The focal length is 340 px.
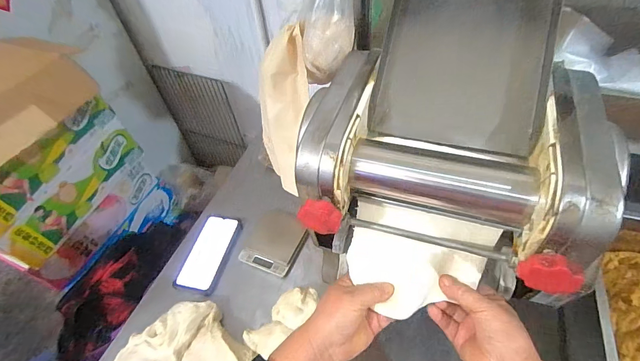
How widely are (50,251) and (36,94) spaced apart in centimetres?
33.4

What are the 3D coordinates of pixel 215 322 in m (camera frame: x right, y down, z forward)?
(-0.176, 0.240, 0.572)

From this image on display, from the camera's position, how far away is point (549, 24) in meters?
0.389

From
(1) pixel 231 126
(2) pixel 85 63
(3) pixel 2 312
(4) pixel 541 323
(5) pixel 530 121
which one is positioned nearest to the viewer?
(5) pixel 530 121

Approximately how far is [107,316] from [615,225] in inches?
36.37

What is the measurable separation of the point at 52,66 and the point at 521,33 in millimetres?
770

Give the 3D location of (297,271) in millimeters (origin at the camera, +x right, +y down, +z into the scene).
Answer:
(-43, 171, 639)

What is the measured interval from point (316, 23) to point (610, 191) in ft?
1.148

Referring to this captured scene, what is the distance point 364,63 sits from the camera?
0.428 m

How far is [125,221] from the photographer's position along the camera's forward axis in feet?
3.021

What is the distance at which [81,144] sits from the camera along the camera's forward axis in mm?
750

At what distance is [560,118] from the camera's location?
0.327 meters

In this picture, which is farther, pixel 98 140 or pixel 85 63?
pixel 85 63

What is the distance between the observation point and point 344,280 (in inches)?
15.38

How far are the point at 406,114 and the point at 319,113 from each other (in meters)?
0.115

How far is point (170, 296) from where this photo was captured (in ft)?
2.038

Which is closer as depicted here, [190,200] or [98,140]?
[98,140]

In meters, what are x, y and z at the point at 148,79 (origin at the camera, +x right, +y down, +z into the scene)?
(-0.587, -0.343, 1.155)

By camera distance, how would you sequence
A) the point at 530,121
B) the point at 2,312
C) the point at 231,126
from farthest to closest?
the point at 2,312
the point at 231,126
the point at 530,121

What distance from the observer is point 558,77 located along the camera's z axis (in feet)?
1.214

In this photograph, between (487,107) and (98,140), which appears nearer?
(487,107)

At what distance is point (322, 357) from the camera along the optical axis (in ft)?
1.157

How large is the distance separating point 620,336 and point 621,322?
2.0cm
